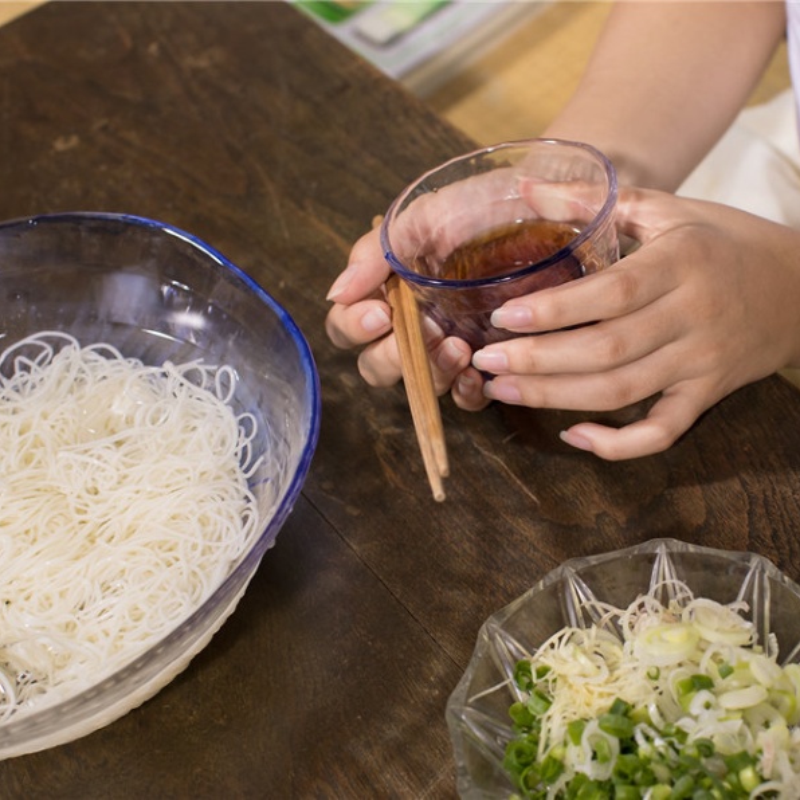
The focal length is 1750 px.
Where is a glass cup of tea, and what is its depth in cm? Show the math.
Position in the image: (501, 228)
Edges: (399, 274), (614, 177)
Size in pixels = √((614 - 399)² + (274 - 177)²) = 236 px
Actual size ≈ 8.6 cm
Depth = focal length · actual size / size in pixels = 1750 · 8.6 / 236 = 63.8 cm
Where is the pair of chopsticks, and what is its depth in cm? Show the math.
Position in the image: (418, 381)
Edges: (393, 274), (442, 500)
Size in pixels = √((442 - 393)² + (500 - 274)²) = 231 px
Actual size ≈ 8.2 cm
Depth = focal length · actual size / size in pixels = 1750 · 8.2 / 231 = 62.1 cm
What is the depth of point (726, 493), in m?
0.62
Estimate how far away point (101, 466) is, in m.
0.63
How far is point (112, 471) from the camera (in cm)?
62.7
